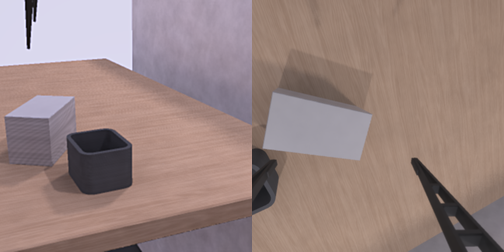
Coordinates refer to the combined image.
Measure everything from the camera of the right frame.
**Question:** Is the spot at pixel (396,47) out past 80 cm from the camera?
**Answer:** No

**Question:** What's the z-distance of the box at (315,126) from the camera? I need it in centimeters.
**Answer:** 23.3

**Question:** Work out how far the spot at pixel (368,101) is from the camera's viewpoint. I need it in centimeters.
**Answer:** 33.6

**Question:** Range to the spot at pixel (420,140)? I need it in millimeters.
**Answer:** 404

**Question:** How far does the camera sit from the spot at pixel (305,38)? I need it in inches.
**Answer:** 10.7

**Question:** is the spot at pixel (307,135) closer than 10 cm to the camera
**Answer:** No

